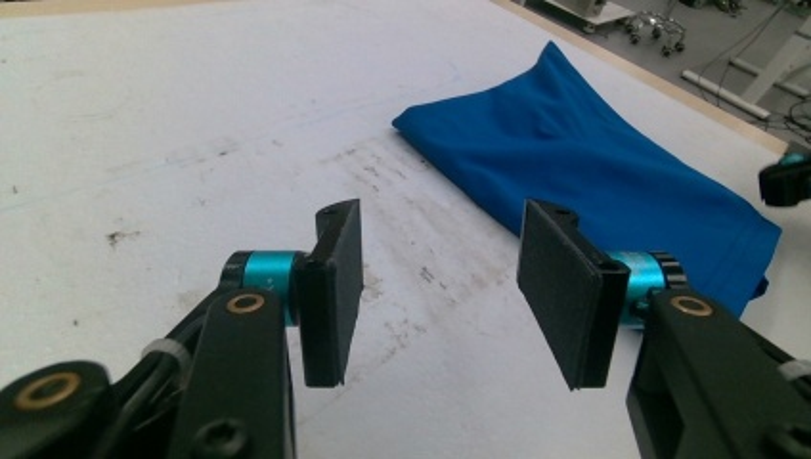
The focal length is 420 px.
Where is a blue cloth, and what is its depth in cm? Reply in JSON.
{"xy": [528, 138], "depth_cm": 31.4}
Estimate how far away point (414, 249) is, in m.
0.220
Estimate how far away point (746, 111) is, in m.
2.046
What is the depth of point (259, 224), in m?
0.211
